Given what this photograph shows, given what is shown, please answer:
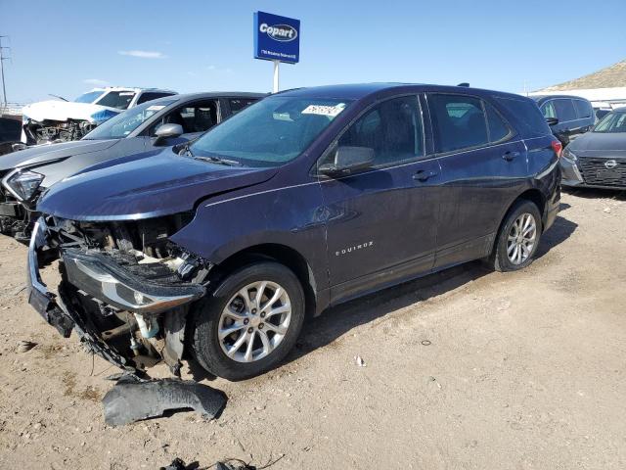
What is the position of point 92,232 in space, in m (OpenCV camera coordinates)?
(-1.48, -0.02, 3.26)

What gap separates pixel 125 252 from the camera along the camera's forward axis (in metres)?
3.03

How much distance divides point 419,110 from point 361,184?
0.98 m

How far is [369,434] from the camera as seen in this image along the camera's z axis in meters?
2.70

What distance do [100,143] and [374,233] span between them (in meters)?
3.91

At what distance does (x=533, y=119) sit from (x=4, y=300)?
18.0ft

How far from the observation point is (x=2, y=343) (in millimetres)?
3646

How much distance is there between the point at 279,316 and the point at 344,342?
2.16 feet

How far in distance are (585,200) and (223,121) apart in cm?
710

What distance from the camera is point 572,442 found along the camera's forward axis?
103 inches

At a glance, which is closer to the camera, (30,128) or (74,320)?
(74,320)

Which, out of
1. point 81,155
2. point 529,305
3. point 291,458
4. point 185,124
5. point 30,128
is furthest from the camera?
point 30,128

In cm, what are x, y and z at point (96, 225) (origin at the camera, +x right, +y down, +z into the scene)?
(-141, -6, 317)

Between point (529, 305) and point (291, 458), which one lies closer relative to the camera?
point (291, 458)

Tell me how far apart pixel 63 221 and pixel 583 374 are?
3748 mm

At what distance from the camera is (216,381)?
3201 millimetres

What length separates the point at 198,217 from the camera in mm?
2830

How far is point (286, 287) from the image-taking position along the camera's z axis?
126 inches

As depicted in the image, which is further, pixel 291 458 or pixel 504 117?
pixel 504 117

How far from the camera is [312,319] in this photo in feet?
13.4

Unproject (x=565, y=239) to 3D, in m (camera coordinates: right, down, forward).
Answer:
(3.31, 0.06, 6.37)

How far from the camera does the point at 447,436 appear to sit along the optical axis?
269cm

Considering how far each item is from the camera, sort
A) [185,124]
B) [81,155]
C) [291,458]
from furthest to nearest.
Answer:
[185,124] → [81,155] → [291,458]
